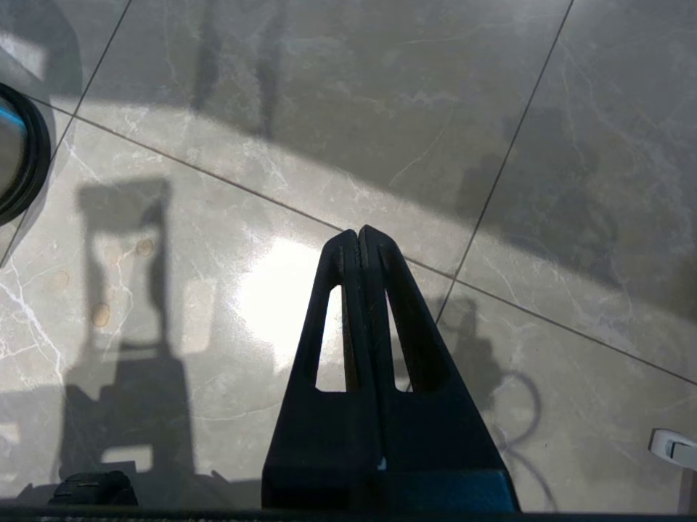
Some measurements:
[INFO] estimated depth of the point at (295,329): 0.632 meters
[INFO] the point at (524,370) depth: 0.622 meters
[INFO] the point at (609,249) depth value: 0.638 meters
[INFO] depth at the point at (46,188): 0.648 meters
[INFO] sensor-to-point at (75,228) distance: 0.643 meters
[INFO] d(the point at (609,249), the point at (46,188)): 0.793 meters
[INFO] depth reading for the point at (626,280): 0.634 meters
